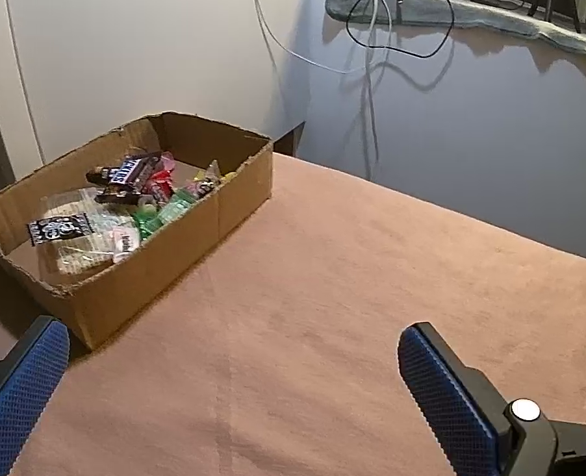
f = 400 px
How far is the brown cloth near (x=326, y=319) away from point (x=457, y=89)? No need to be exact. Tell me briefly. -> They're about 60 centimetres apart.
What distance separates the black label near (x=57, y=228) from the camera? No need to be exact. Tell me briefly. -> 26 centimetres or so.
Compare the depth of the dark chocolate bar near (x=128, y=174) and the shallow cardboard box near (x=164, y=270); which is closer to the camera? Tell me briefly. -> The shallow cardboard box.
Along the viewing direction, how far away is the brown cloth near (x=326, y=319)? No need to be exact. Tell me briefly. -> I'd say 29 centimetres.
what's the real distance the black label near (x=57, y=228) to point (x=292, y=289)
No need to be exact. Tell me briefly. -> ~19 centimetres
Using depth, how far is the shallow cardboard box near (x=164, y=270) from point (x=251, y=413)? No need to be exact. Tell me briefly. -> They're about 12 centimetres apart.
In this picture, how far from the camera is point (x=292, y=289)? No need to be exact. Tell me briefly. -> About 31 centimetres.
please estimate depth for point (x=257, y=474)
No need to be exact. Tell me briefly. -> 19 centimetres, roughly.
